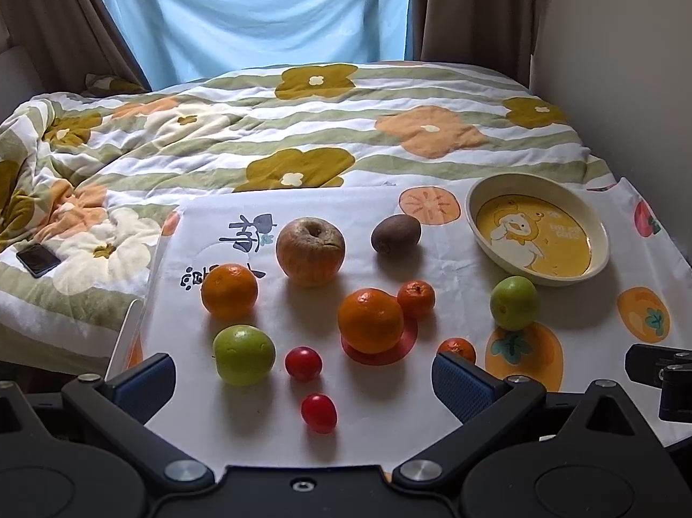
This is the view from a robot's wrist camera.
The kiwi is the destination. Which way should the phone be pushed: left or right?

right

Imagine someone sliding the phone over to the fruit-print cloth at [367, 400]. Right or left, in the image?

right

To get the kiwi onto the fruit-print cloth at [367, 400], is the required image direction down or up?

down

